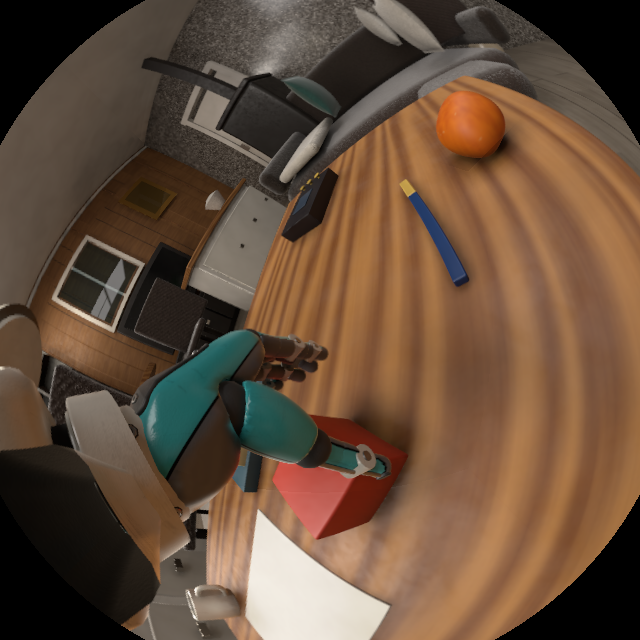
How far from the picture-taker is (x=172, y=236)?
2468 mm

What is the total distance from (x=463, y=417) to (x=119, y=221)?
12.117ft

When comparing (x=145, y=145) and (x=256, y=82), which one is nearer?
(x=256, y=82)

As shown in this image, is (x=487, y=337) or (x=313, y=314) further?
(x=313, y=314)

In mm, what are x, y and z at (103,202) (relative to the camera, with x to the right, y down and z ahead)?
(-3135, -1701, 1722)

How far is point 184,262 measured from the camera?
7.525 ft

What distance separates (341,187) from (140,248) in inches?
121.12

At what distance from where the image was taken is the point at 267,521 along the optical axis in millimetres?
191

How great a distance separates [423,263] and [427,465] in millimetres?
165

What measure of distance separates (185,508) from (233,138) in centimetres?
365.1

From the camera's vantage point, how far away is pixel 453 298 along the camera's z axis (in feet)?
0.478

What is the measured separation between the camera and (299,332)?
12.00 inches

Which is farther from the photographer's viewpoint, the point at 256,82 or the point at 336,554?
the point at 256,82

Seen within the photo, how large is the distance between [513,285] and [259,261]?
6.823ft

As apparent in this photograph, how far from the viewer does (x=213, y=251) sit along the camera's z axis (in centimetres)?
170.0

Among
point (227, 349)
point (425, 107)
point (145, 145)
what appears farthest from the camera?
point (145, 145)

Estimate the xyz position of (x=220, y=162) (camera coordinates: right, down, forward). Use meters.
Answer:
(-1.639, -2.595, 2.708)

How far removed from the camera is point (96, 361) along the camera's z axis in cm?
157.1

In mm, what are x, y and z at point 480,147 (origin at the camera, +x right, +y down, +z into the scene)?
(156, -168, 125)

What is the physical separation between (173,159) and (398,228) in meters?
4.438

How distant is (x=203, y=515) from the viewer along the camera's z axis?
1464 millimetres

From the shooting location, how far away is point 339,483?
3.88 inches

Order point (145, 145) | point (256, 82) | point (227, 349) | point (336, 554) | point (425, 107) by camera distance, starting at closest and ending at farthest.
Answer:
point (227, 349) < point (336, 554) < point (425, 107) < point (256, 82) < point (145, 145)
